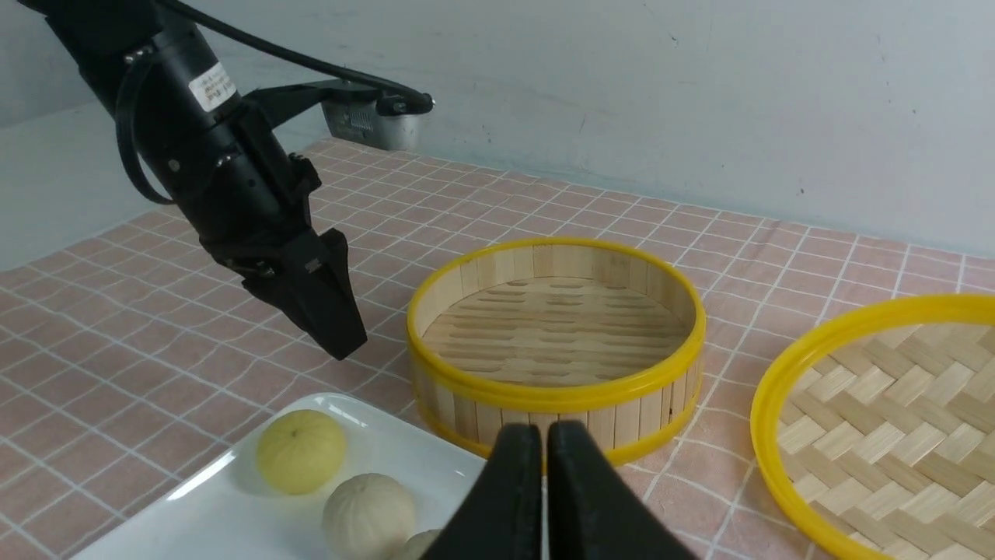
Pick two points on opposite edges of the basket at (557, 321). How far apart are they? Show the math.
Real size ≈ 20.2 cm
Edge pixels: (408, 341), (698, 356)
Size in pixels = √((698 − 408)² + (356 − 341)²) = 290 px
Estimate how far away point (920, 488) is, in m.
0.430
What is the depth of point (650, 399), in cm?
46.3
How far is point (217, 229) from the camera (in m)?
0.359
